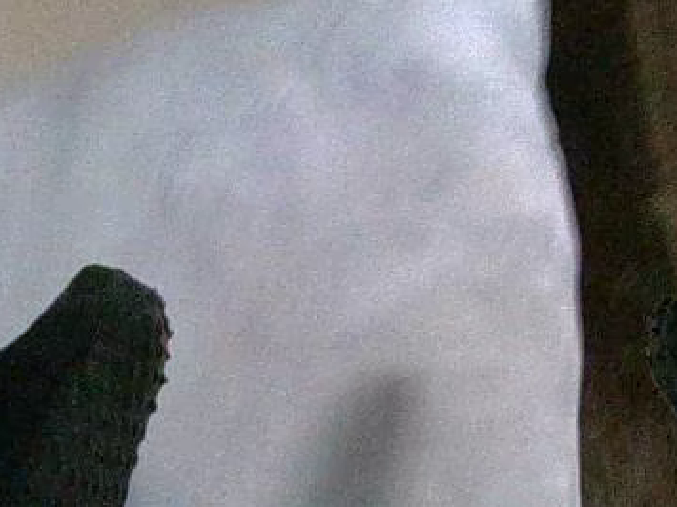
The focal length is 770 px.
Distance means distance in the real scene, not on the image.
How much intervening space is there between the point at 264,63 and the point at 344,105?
0.028 m

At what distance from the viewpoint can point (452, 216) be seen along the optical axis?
0.667ft

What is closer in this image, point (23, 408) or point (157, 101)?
point (23, 408)

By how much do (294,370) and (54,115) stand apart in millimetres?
106

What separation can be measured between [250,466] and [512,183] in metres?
0.101

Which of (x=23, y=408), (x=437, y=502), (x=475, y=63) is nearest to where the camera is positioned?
(x=23, y=408)

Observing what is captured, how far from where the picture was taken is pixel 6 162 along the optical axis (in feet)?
0.719

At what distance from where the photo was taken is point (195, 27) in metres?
0.241

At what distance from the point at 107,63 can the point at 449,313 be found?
5.09 inches

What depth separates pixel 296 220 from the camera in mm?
199

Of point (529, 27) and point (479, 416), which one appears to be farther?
point (529, 27)

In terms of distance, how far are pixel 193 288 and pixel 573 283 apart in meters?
0.101

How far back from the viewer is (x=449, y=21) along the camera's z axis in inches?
8.61

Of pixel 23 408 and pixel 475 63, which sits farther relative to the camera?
pixel 475 63

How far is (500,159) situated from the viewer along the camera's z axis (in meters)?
0.209

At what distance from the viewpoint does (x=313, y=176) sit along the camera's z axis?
0.202 m

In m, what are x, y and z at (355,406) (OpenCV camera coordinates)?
(0.004, 0.037, 0.188)

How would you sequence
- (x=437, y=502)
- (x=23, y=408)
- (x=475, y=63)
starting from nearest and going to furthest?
(x=23, y=408)
(x=437, y=502)
(x=475, y=63)

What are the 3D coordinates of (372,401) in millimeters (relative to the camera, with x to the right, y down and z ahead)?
(8, 36, 188)

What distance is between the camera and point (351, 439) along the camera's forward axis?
0.186 metres

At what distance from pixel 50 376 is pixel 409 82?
0.156 metres

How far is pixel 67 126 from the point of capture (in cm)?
21.9

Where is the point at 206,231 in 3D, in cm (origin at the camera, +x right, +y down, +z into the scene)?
(-3.4, -0.6, 19.7)
